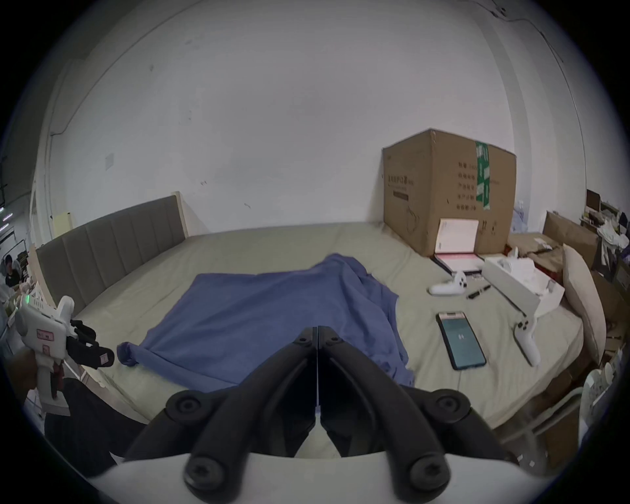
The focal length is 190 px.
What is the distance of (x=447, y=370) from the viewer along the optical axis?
234 mm

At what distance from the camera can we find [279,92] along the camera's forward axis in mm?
910

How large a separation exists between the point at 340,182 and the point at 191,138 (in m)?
1.158

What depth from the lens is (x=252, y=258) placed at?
0.753 metres

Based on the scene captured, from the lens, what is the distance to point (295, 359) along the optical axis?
0.248 ft

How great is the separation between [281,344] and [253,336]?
0.065 meters

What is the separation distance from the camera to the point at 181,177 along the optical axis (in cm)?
112.7

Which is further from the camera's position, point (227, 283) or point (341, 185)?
point (341, 185)

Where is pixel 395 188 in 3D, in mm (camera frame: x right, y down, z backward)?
(446, -355, -931)

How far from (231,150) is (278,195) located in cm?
47.1

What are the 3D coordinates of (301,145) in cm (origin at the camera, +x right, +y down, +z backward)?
(-8.4, -67.9, -106.4)

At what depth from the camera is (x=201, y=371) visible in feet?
0.856

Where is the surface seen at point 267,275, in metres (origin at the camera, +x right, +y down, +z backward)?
(-0.152, 0.075, -0.587)

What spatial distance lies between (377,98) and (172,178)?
1616 millimetres

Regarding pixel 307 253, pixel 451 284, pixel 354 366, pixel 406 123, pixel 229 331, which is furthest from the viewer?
pixel 406 123

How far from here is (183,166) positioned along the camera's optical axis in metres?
1.095

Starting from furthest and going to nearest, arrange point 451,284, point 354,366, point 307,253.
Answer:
point 307,253 > point 451,284 > point 354,366

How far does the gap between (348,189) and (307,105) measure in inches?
24.85

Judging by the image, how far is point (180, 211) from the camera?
1196 millimetres

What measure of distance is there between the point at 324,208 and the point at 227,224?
71.6cm

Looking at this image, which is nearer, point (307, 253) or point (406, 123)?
point (307, 253)

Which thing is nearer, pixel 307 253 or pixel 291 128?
pixel 307 253

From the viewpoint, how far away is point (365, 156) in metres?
1.076
